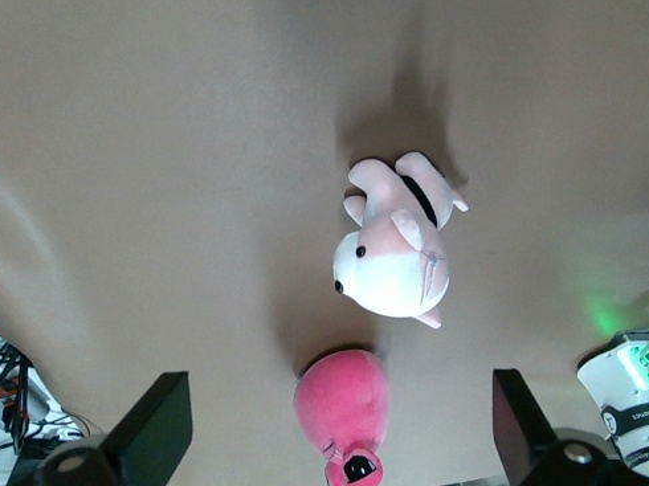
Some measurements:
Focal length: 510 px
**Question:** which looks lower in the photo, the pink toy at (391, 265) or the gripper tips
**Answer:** In the photo, the gripper tips appear lower than the pink toy at (391, 265).

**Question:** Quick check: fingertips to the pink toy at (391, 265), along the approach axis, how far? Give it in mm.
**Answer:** Depth-wise, along the approach, the pink toy at (391, 265) lies in front of the fingers by 312 mm.

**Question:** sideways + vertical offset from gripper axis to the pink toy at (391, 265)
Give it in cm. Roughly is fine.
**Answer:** To line the gripper up with the pink toy at (391, 265) in its own frame, it should move 3 cm to the right and 5 cm down.

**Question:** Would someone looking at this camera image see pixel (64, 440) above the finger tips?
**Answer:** No.

